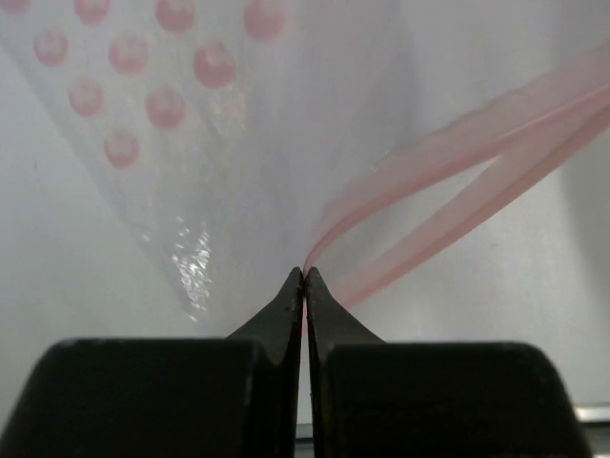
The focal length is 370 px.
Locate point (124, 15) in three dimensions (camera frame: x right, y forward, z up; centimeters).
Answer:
(-11.1, 22.3, 12.9)

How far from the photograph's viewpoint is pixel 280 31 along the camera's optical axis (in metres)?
0.201

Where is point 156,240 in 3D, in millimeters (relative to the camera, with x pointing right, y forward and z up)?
(-95, 232, -8)

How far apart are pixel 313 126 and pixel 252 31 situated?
64 mm

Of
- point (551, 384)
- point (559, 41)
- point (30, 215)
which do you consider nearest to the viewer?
point (551, 384)

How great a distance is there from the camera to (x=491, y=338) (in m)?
0.192

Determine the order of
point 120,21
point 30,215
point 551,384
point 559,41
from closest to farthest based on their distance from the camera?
point 551,384 < point 559,41 < point 120,21 < point 30,215

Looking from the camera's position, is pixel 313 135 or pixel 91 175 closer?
pixel 313 135

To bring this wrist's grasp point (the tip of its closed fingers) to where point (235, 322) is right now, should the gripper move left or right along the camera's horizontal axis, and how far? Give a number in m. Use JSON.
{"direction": "left", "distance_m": 0.041}

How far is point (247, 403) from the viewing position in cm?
3.1

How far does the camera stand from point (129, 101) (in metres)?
0.227

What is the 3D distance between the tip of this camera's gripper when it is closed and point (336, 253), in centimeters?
6.1

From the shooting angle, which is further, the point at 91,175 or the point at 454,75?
the point at 91,175

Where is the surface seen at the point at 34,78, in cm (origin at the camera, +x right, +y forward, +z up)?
(-18.1, 24.3, 9.9)

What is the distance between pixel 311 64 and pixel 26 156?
0.675 feet

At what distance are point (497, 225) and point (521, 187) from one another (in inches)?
0.87

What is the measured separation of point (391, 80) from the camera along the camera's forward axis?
0.623 feet

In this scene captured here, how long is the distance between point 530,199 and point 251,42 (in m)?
0.170

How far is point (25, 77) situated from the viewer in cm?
24.5

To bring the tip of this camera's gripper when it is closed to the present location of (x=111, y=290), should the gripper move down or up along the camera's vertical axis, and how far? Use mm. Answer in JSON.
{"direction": "down", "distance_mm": 24}

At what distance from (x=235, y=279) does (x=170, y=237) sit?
5.0cm

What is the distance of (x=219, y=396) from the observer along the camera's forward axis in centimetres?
3.0

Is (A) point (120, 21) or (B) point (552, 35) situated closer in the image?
(B) point (552, 35)

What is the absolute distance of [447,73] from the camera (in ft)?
0.603

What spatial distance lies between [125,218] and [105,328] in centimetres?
7.8

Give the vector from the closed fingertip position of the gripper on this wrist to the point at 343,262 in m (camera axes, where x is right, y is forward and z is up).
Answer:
(0.023, 0.058, -0.002)

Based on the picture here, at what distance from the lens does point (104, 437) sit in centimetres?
2.8
